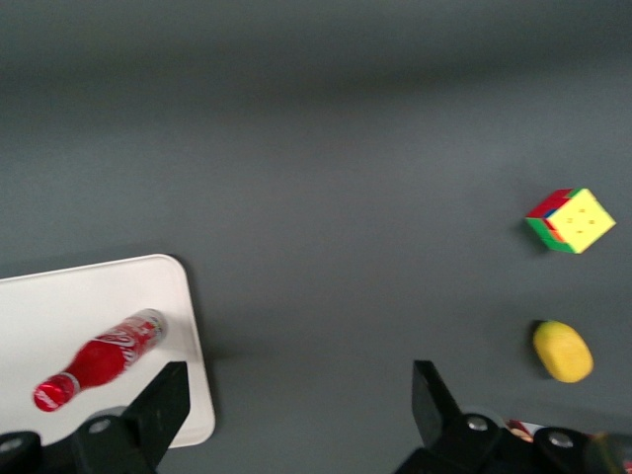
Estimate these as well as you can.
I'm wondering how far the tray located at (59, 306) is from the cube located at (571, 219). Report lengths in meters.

Somewhere around 0.658 m.

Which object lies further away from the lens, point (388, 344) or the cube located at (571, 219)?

Point (388, 344) is further away.

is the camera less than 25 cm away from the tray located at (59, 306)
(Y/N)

N

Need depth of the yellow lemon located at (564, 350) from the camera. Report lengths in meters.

Maybe 0.464 m.

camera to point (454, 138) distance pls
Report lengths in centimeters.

It's 49.0 cm away.

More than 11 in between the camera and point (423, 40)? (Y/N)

Y

